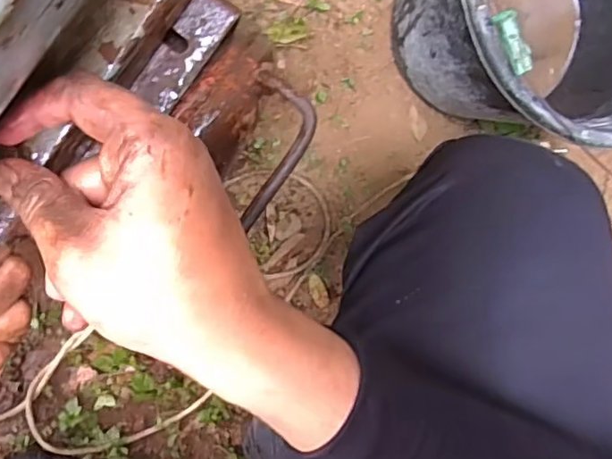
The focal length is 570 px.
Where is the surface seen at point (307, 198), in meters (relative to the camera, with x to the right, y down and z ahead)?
(0.000, -0.036, 0.654)

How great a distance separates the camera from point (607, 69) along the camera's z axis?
0.609 meters

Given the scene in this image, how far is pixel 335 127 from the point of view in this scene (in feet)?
2.147

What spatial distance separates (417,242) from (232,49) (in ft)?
0.552

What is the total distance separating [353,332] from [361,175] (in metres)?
0.309

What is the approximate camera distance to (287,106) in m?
0.639

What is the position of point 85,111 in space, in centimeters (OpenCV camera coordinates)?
(-8.9, -4.8, 21.7)

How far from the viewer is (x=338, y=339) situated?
25.6 centimetres

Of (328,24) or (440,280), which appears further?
(328,24)

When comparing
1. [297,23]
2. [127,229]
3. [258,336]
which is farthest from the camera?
[297,23]

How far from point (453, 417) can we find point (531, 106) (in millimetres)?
273

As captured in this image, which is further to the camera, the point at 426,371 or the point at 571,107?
the point at 571,107

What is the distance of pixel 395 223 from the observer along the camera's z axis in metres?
0.388

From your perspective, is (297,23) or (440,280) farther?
(297,23)

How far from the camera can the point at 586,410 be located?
0.353 meters

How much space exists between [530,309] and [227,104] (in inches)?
8.57

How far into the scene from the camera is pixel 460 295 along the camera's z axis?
361 mm

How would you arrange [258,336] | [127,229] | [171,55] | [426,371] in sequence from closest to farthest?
[127,229] → [258,336] → [171,55] → [426,371]

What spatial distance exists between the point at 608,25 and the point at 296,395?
0.566 meters

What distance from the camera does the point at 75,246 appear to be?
20.4cm

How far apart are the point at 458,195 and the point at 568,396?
0.427 feet

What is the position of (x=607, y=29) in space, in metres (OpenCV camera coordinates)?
(0.303, -0.205, 0.618)

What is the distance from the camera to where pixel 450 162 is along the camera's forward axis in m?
0.380
